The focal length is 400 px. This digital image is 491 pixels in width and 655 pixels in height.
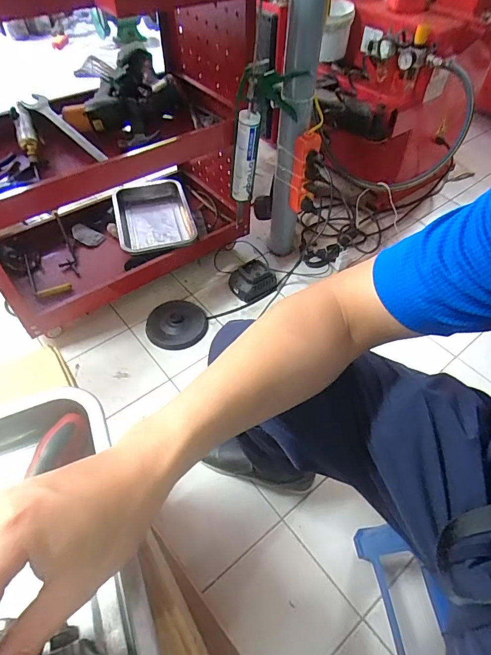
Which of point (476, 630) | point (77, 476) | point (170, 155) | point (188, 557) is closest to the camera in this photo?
point (77, 476)

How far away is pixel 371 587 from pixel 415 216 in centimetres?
105.7

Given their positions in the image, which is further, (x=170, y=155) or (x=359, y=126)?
(x=359, y=126)

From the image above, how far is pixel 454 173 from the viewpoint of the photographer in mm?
1376

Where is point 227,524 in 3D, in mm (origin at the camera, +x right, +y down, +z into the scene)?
(-33, 372, 749)

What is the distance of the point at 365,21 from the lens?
3.337ft

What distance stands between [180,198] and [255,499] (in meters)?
0.906

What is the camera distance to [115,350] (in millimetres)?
977

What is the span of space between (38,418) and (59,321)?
0.656 meters

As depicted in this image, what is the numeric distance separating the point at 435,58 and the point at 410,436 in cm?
97.1

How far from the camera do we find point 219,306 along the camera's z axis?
3.568ft

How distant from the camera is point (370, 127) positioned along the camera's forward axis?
1.038 m

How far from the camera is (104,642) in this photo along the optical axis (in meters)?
0.285

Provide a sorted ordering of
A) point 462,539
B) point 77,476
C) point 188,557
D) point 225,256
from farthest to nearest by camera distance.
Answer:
point 225,256 > point 188,557 > point 462,539 > point 77,476

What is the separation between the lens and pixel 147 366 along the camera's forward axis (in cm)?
95.8

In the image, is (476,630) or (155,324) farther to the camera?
(155,324)

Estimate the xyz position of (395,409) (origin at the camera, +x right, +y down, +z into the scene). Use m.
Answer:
(0.151, 0.082, 0.401)

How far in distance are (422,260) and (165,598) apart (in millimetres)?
325

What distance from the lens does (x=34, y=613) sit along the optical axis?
197mm

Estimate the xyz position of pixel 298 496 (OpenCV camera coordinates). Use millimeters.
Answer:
(105, 333, 784)

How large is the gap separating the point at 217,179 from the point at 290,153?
28.8 cm

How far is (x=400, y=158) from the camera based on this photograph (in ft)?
3.785

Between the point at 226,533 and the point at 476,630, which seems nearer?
the point at 476,630
